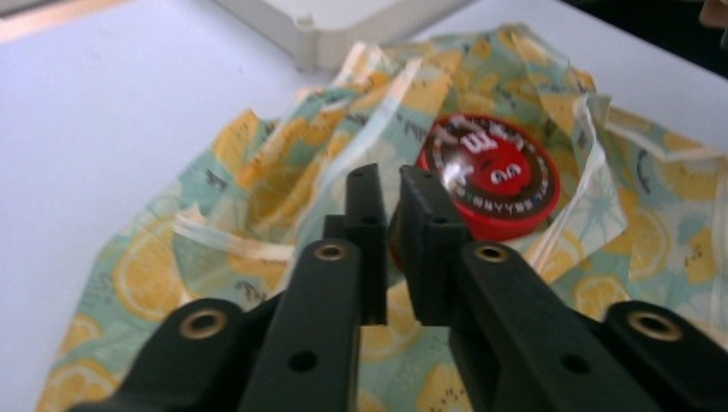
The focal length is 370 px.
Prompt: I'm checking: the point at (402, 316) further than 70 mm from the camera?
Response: yes

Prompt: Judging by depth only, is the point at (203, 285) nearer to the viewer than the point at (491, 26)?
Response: yes

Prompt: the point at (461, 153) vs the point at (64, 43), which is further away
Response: point at (64, 43)

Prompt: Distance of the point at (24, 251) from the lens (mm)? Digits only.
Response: 187

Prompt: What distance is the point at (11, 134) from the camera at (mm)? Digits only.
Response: 224

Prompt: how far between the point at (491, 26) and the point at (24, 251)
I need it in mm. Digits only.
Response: 411

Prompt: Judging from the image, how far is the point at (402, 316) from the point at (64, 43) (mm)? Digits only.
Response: 314

